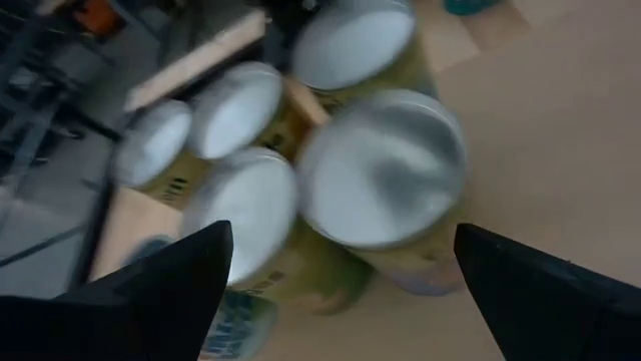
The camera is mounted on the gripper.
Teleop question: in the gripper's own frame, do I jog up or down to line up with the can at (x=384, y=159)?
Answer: up
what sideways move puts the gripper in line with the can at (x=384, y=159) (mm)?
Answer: right by 13 mm
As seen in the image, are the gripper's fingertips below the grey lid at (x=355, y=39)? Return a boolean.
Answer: true
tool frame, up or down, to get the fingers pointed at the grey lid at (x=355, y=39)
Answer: up
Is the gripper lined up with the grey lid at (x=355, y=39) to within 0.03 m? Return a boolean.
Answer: false
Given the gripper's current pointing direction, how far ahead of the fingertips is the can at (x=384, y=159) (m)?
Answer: approximately 0.021 m
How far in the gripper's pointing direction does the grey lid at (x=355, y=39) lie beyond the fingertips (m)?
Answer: approximately 0.083 m
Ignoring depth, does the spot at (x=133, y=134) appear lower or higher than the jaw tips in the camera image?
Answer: higher
